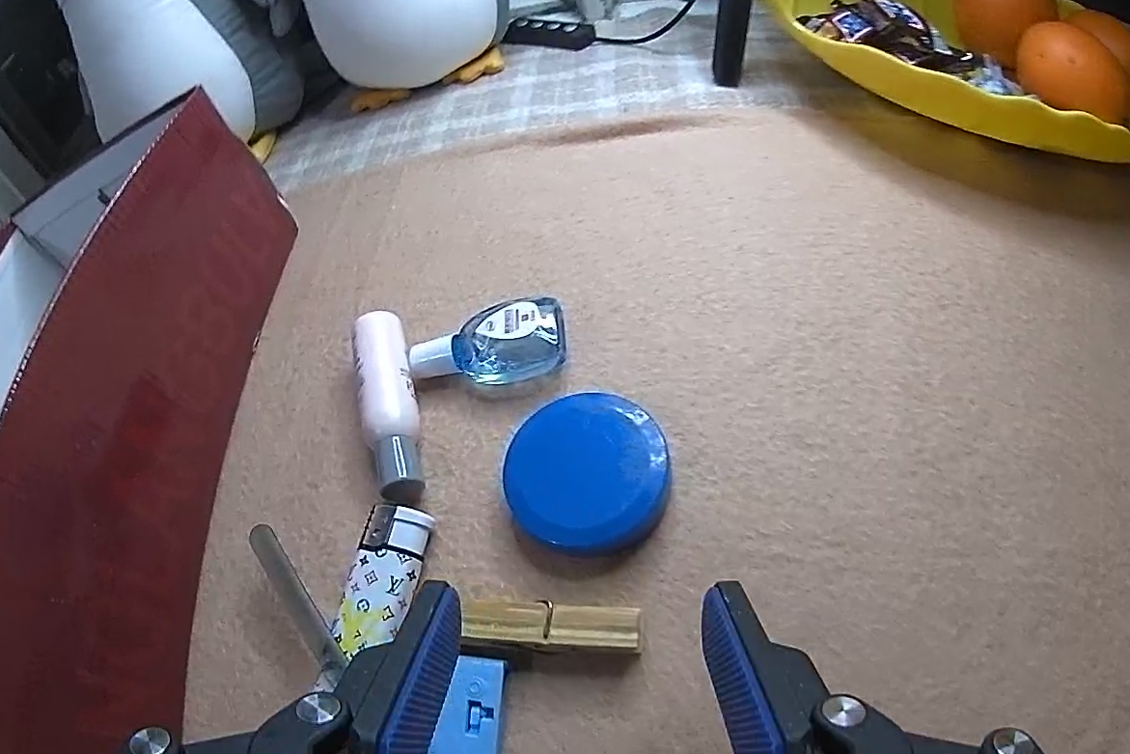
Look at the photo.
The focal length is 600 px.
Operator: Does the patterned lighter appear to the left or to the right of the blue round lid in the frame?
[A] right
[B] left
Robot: [B]
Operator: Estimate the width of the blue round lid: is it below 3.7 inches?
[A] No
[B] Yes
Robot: [B]
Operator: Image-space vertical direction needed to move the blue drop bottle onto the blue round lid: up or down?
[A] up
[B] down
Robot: [B]
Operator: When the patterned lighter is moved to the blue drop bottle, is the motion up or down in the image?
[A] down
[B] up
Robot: [B]
